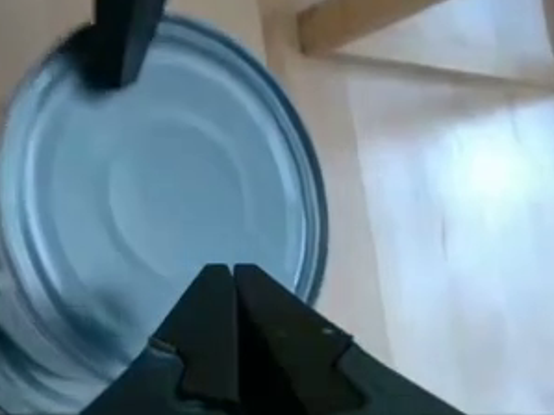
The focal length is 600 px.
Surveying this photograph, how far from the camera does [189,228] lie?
127 mm

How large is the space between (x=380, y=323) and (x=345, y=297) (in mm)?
25

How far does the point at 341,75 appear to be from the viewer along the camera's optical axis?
28.1 centimetres

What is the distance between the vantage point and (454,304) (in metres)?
0.317

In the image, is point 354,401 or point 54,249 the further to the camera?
point 54,249

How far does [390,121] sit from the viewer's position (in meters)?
0.300

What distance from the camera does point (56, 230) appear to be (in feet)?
0.361

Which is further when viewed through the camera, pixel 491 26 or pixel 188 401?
pixel 491 26

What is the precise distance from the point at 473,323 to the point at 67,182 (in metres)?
0.262

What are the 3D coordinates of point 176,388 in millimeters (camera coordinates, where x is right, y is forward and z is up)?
(-11, 63, -19)

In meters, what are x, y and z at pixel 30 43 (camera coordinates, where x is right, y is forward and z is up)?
(-0.078, 0.180, 0.052)

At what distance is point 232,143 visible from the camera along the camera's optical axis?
138mm

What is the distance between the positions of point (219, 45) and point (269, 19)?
4.83 inches

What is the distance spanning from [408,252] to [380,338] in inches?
1.76

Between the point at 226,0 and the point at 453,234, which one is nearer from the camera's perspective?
the point at 226,0

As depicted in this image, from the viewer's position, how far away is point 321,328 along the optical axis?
3.14 inches

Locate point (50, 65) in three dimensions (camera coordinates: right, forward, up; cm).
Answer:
(-4.5, 11.5, 2.8)

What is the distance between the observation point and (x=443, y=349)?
0.306 m

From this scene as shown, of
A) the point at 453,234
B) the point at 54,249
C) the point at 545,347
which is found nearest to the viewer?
the point at 54,249

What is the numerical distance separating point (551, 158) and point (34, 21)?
13.11 inches

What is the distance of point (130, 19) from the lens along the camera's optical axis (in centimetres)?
11.9

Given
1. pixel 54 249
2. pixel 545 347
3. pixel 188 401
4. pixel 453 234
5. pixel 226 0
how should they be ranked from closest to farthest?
1. pixel 188 401
2. pixel 54 249
3. pixel 226 0
4. pixel 453 234
5. pixel 545 347

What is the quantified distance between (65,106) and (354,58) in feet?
0.644
